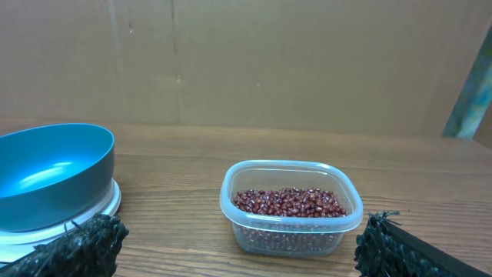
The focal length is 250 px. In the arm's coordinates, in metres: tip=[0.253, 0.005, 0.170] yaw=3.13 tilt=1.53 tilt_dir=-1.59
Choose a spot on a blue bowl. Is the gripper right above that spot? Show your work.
Blue bowl: pixel (52, 175)
Going straight down, the gripper lands: below the image
Error right in the image ~ -0.272 m
Error up in the image ~ 0.224 m
Image right, in the arm's axes = (cos(yaw), sin(yaw)) = (cos(3.13), sin(3.13)) = (-1.000, 0.012)
Image up, in the arm's axes = (-sin(yaw), cos(yaw)) = (-0.012, -1.000)
Move = error right * image right + error up * image up = -0.272 * (-1.000, 0.012) + 0.224 * (-0.012, -1.000) = (0.269, -0.227) m
Goal = tip + move = (0.253, 0.005) + (0.269, -0.227) = (0.522, -0.222) m
Length of the move = sqrt(0.269**2 + (-0.227)**2) = 0.352 m
Lined up (within 0.02 m)? 0.352 >= 0.02, so no
